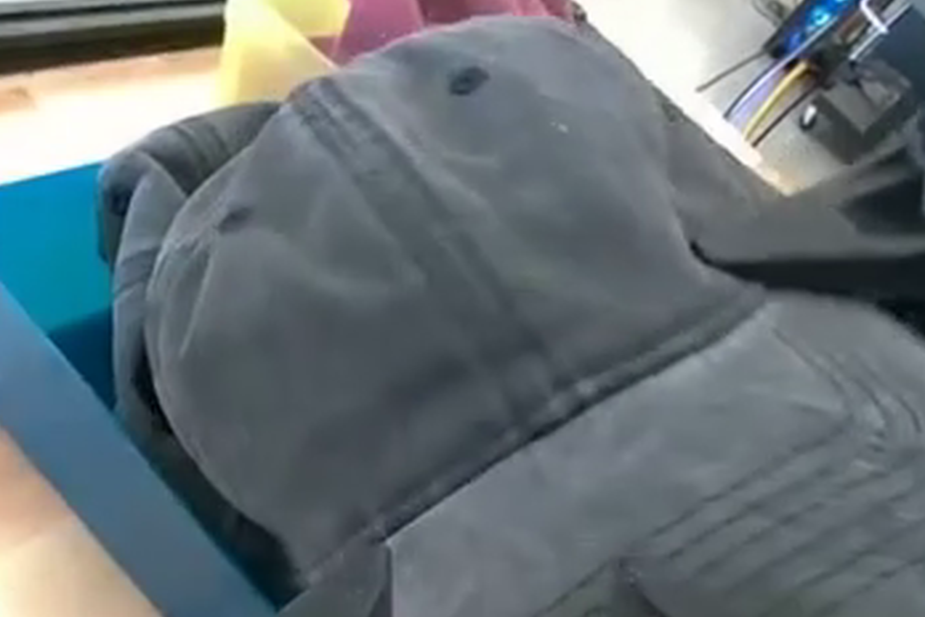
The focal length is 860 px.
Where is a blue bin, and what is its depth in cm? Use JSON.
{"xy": [30, 267], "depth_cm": 26.9}
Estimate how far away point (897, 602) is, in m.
0.12
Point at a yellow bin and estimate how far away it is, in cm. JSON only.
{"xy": [288, 6], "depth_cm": 36.2}
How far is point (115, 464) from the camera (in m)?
0.23
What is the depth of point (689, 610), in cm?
8.8
